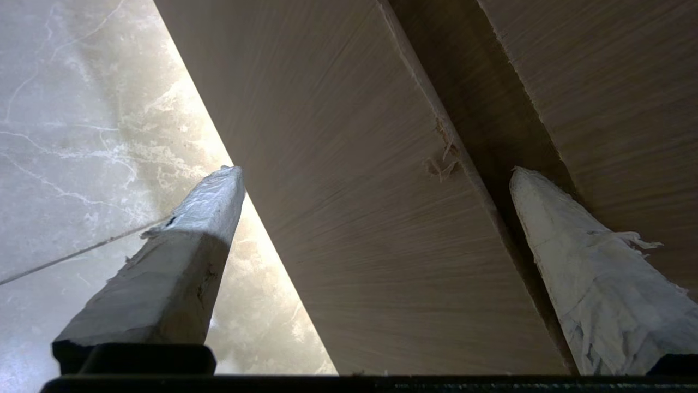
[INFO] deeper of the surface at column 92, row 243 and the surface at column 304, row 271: surface at column 92, row 243
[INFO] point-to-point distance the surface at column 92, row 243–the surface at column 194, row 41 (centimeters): 30
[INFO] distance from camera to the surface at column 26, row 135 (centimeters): 44
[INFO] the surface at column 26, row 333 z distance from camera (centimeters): 39
